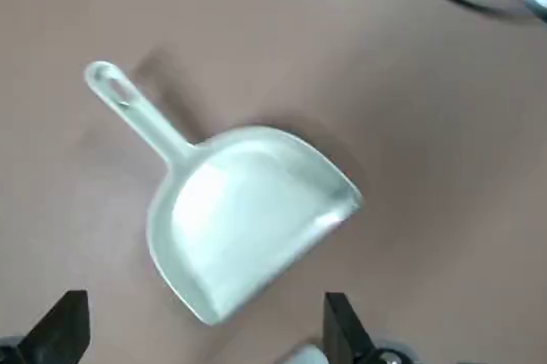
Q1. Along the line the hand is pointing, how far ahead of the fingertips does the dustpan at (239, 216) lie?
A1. Approx. 306 millimetres.

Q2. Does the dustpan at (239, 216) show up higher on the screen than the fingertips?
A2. Yes.

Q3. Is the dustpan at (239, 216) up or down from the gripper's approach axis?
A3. Move the gripper down.

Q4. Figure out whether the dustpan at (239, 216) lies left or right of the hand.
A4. Looks like right.

